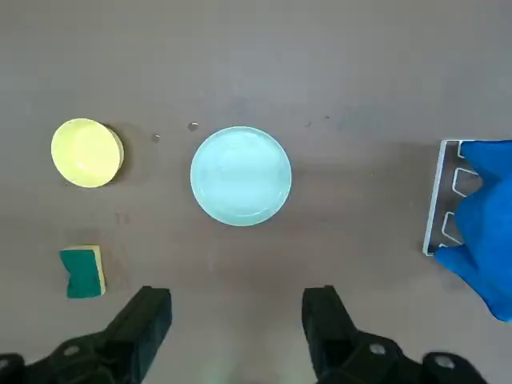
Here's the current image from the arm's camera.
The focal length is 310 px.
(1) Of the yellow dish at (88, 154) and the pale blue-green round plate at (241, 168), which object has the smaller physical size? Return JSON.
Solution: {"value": "yellow dish"}
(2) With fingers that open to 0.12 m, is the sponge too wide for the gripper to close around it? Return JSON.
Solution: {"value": false}
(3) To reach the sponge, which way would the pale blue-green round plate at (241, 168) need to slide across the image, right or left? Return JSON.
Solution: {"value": "left"}
